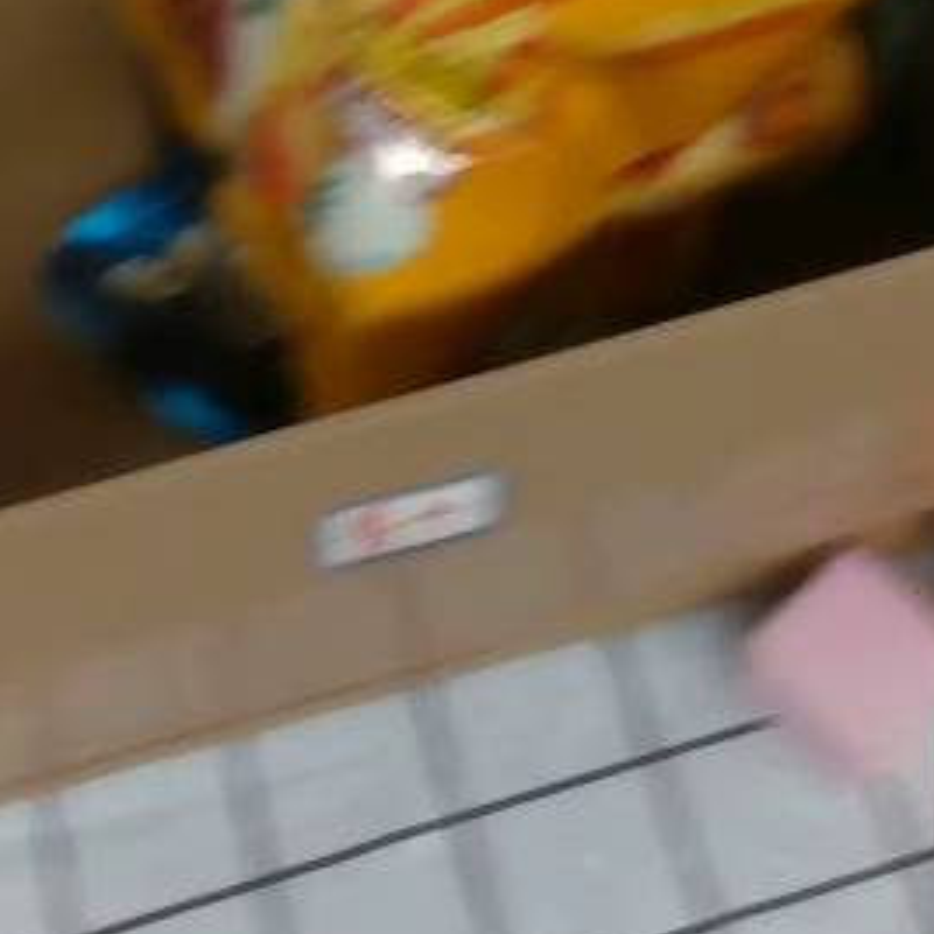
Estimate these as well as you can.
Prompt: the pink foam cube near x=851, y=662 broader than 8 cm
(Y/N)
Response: N

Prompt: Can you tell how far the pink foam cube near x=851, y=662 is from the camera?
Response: 19.0 in

